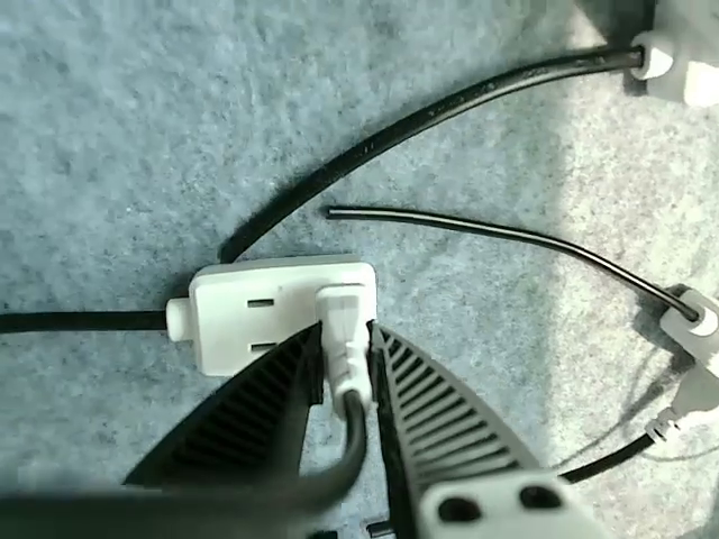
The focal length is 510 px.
**Quick one: depth of the white plug located at (343, 314) in inches? A rough figure will do.**
~5 inches.

**What's the length of the vector from point (640, 346) to point (353, 346) in inches? A rough figure will do.**
~6 inches.

**depth of the outlet block located at (243, 317)
(Unit: inches) A rough figure will do.**
~6 inches.

**please estimate depth for point (239, 361)
(Unit: inches) A rough figure will do.**
~6 inches.

**Give me the range from the camera to point (583, 20). (Unit: inches) A rough figure will do.**
~5 inches.

